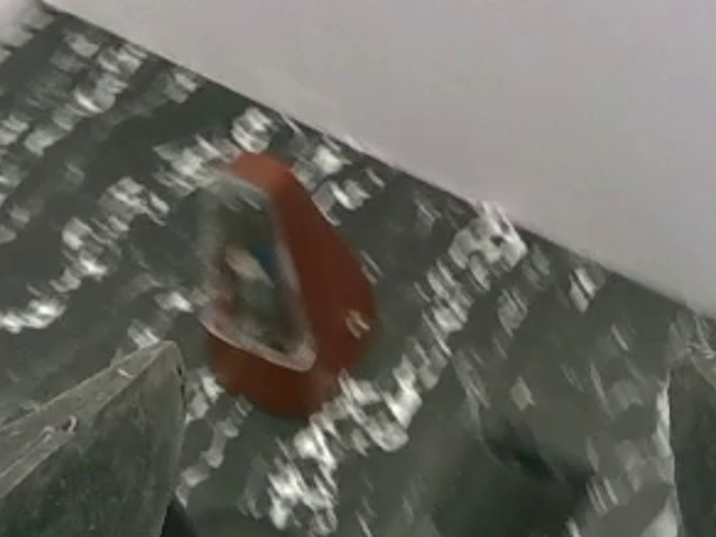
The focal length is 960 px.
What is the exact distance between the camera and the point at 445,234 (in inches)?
30.34

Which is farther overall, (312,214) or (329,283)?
(329,283)

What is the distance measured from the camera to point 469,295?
2.413 feet

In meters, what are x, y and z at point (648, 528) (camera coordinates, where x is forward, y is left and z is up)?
(0.621, -0.191, -0.170)

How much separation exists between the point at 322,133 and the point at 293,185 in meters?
0.282

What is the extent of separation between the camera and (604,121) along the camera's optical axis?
2.091ft

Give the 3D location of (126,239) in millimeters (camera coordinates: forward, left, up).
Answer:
(798, 187, 24)

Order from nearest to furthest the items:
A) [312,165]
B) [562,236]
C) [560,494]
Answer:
[560,494] → [562,236] → [312,165]

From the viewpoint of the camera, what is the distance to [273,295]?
2.012 feet

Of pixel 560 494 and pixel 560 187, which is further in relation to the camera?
pixel 560 187

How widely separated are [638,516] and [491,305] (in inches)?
7.46

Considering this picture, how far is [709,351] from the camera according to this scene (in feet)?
2.257

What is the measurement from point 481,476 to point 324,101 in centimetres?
47.9

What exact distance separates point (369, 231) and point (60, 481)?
0.677m

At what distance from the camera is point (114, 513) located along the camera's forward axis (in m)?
0.121

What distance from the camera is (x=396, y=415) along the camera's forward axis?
0.685 meters

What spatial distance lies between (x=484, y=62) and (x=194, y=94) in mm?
322

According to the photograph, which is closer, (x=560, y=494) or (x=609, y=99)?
(x=560, y=494)

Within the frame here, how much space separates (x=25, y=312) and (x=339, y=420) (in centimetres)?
26.6

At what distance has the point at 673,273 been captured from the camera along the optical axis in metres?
0.705

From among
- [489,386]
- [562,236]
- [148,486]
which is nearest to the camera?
[148,486]

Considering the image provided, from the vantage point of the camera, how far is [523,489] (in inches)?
15.79

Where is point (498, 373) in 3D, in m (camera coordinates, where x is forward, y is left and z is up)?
(0.696, -0.103, -0.076)
